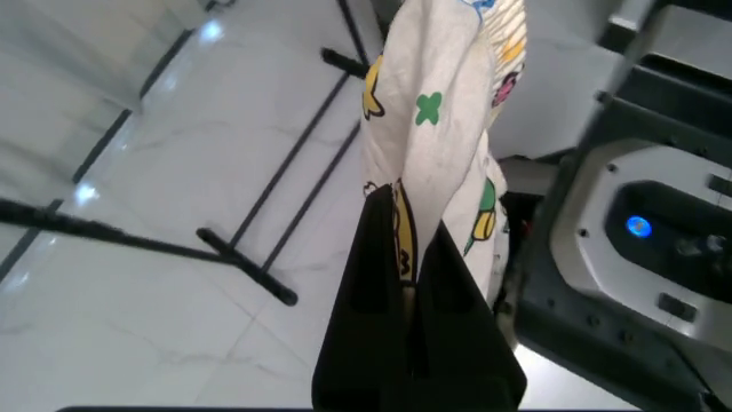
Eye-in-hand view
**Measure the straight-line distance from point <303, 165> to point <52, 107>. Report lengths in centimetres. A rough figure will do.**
87 centimetres.

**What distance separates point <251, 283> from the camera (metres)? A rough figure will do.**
1.13 metres.

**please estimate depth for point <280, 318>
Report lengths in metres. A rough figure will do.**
1.07 metres.

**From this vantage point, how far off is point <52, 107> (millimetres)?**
1225 millimetres.

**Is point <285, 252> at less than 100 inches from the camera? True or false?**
True.

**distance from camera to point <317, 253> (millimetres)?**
1100 millimetres.

